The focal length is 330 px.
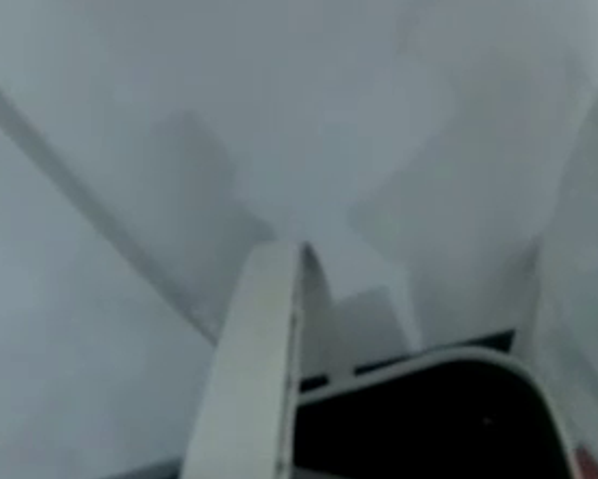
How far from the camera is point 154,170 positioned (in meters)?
0.243

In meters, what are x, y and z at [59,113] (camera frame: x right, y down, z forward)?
(-0.174, -0.104, 0.204)

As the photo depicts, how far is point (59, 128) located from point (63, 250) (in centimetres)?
9.8

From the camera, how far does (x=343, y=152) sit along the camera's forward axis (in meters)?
0.245

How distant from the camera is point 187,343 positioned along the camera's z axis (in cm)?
31.0

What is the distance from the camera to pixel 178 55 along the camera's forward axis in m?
0.194

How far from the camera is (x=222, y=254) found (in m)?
0.294

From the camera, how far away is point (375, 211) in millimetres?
276

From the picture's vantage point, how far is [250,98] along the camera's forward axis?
216 millimetres

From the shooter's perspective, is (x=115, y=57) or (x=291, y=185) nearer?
(x=115, y=57)

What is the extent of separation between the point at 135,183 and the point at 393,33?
0.700 ft

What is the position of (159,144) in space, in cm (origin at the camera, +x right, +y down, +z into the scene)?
(-10.2, -7.5, 23.1)

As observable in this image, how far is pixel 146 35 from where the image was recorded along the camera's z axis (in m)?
0.183

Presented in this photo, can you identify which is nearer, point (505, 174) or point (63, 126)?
point (63, 126)

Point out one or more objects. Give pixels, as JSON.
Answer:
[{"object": "handle", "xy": [239, 451]}]

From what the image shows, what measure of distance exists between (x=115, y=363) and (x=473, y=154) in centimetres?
32.6

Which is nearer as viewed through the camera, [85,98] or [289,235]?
[85,98]

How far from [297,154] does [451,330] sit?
0.865 ft
